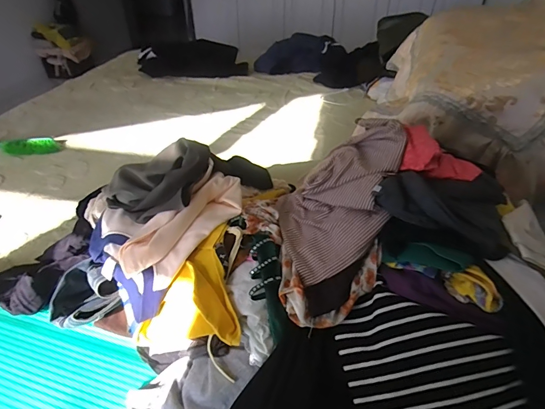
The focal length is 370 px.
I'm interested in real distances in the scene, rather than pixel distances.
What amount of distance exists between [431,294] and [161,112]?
128.2 centimetres

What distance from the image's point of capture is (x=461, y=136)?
764mm

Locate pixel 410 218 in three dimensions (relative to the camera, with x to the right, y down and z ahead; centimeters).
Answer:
(19.1, 1.9, 51.8)

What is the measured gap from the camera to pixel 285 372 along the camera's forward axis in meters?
0.510

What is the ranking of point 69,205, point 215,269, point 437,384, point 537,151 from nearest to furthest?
point 437,384
point 215,269
point 537,151
point 69,205

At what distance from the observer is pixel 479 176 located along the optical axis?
0.558 meters

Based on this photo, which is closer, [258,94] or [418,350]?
[418,350]

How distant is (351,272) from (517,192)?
456 mm

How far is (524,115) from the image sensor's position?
699mm

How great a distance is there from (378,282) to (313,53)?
4.547ft

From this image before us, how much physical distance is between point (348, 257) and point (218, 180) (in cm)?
26.0

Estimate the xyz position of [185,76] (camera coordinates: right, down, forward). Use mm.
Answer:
(-409, -603, 1710)

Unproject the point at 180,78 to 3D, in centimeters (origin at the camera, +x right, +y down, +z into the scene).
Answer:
(-42.8, -58.3, 169.0)

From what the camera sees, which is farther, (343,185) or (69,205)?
(69,205)

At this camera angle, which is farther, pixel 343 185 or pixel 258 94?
pixel 258 94

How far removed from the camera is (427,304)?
0.496 meters

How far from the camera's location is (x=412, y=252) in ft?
1.660

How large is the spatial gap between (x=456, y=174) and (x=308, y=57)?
50.97 inches

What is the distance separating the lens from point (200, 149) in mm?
611

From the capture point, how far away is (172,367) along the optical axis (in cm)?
56.2

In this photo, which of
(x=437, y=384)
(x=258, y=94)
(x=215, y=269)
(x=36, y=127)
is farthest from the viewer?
(x=258, y=94)

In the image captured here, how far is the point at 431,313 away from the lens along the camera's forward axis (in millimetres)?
493

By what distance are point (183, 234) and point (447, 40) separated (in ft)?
2.373
